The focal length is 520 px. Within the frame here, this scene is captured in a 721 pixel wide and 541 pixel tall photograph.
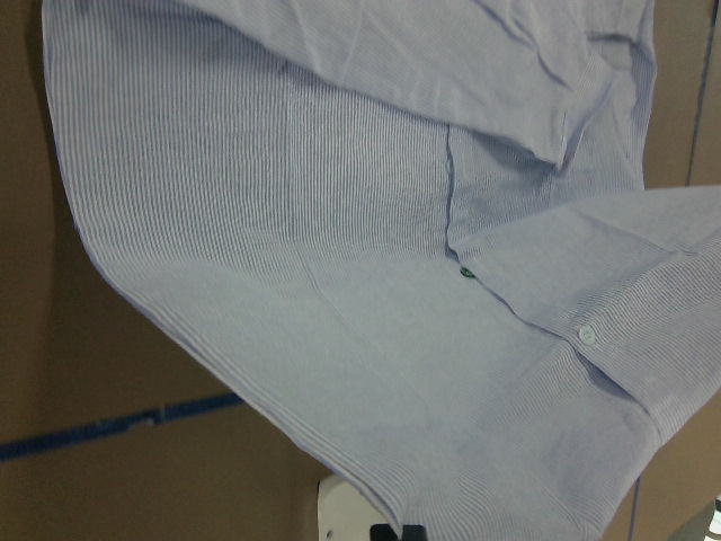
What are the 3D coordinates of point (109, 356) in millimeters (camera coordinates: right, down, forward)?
(-138, 46, 287)

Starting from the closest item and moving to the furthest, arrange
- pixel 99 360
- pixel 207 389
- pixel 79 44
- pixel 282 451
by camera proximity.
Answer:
1. pixel 79 44
2. pixel 99 360
3. pixel 207 389
4. pixel 282 451

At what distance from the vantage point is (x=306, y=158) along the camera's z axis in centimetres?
32.6

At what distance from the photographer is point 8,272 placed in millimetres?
253

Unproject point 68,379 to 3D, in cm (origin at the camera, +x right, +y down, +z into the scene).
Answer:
(-15.5, 5.6, 27.8)

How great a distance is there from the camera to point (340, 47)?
32.0cm

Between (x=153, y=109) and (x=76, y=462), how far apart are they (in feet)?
0.651

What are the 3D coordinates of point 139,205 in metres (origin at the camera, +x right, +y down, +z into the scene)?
(-0.116, -0.035, 0.273)

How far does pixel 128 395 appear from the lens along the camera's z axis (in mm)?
297

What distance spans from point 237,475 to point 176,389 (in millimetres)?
79

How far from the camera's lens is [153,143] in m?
0.277

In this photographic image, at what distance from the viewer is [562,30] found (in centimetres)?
43.6

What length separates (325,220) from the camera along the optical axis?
0.342 m

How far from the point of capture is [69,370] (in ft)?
0.909

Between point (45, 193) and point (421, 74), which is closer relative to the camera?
point (45, 193)

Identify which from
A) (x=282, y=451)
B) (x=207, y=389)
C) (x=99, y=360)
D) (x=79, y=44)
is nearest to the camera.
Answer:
(x=79, y=44)

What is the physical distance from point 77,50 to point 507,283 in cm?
29.6

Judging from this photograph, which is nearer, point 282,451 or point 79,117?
point 79,117

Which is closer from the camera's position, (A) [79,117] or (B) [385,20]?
(A) [79,117]

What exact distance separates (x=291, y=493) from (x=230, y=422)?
7.7 centimetres

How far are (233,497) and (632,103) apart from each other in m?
0.507

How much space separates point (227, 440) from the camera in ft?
1.107

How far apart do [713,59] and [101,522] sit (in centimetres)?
74.4
